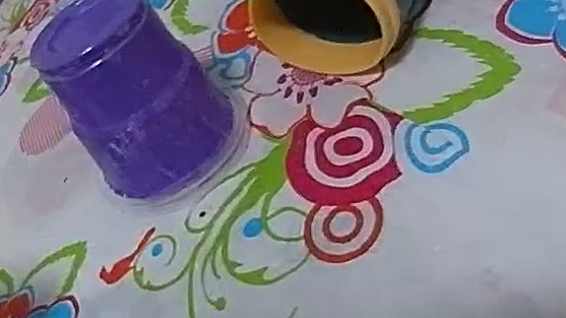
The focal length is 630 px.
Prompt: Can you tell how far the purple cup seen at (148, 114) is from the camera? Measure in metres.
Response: Maybe 0.240 m.

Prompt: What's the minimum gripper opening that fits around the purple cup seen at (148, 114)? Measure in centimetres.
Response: Around 5.8 cm, I'd say.

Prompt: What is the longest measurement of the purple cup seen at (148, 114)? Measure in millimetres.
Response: around 91 mm

